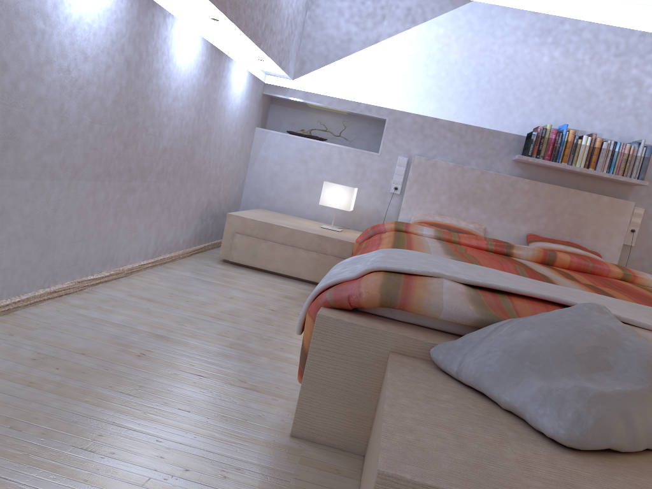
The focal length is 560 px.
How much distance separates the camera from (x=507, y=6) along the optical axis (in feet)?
13.8

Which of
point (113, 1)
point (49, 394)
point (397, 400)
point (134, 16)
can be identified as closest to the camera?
point (397, 400)

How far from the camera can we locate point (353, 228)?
4536 mm

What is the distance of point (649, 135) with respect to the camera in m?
4.16

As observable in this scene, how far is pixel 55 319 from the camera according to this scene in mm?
2049

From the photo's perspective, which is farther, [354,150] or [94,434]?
[354,150]

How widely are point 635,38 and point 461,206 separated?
173 cm

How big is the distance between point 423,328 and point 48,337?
4.03ft

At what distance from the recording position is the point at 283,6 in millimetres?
3751

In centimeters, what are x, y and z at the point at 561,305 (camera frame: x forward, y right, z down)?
(169, 71, 18)

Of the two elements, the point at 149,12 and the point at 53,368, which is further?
the point at 149,12

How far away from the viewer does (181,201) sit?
3.40 m

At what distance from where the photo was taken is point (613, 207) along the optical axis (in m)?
4.15

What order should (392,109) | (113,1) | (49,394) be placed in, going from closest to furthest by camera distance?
(49,394)
(113,1)
(392,109)

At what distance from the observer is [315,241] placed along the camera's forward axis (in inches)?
143

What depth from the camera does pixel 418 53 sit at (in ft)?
14.2

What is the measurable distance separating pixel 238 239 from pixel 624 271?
2337 millimetres

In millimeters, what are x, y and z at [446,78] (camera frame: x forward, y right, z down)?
(4323, 919, -1270)

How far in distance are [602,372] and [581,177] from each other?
3.34m

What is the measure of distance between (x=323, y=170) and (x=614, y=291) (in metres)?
2.59

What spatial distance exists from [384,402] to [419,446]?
0.65 feet

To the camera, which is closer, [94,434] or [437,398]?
[437,398]

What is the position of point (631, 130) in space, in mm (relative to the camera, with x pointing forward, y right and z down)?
(4172, 2261, -845)
